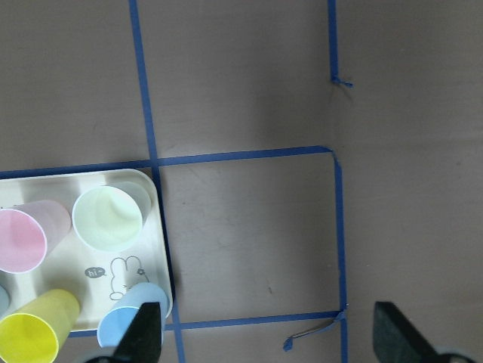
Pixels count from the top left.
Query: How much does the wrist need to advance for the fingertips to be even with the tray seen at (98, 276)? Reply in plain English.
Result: The remaining forward travel before the fingers are even with the tray is 31.4 cm.
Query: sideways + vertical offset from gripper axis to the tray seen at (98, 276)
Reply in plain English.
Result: In the gripper frame, pointing the fingers straight at the tray seen at (98, 276) calls for a shift of 21.6 cm to the left and 10.8 cm down.
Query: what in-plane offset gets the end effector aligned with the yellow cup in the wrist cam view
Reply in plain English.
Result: The planar move that aligns the end effector with the yellow cup is 28.9 cm to the left and 17.2 cm down.
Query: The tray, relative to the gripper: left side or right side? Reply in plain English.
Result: Relative to the gripper, the tray is on the left.
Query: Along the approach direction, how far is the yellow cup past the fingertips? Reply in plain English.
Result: To be level with the yellow cup, the gripper must still advance 27.7 cm.
